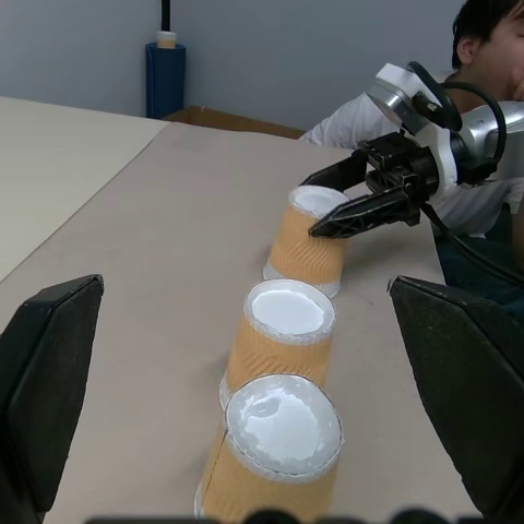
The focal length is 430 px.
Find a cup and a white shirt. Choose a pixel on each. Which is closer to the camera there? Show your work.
Cup: pixel (299, 257), depth ≈ 35.8 cm
White shirt: pixel (468, 212), depth ≈ 87.9 cm
Depths: 35.8 < 87.9
Closer: cup
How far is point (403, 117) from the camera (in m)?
0.322
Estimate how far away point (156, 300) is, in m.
0.362
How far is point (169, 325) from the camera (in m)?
0.339
